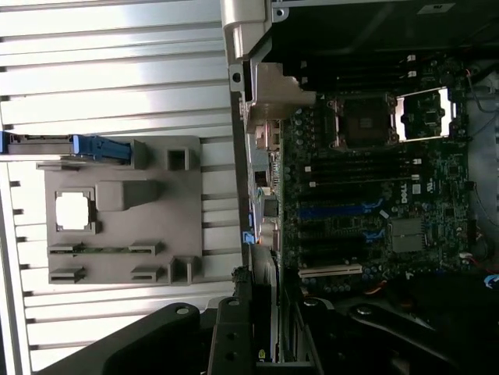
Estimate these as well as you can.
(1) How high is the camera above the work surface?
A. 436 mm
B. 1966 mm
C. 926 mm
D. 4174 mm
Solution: A
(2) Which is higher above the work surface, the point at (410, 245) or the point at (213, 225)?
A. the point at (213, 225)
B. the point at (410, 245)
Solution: B
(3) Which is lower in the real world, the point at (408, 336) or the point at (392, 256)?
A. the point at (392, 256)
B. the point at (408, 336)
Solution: A
